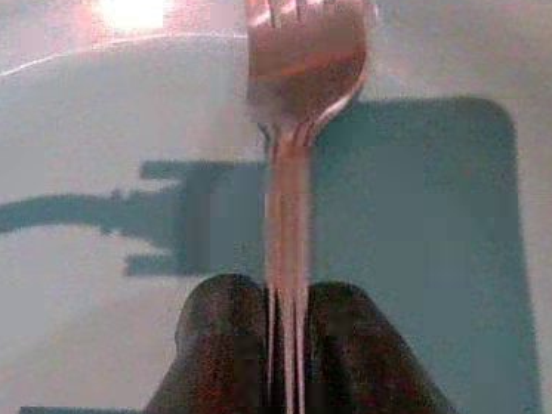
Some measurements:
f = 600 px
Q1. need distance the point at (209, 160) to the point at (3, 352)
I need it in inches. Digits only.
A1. 2.0

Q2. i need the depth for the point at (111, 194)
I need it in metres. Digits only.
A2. 0.128

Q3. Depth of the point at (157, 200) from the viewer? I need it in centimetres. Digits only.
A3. 13.0

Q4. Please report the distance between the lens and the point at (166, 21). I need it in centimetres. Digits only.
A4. 11.9

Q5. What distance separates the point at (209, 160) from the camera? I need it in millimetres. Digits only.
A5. 119

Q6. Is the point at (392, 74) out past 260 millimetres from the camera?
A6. No

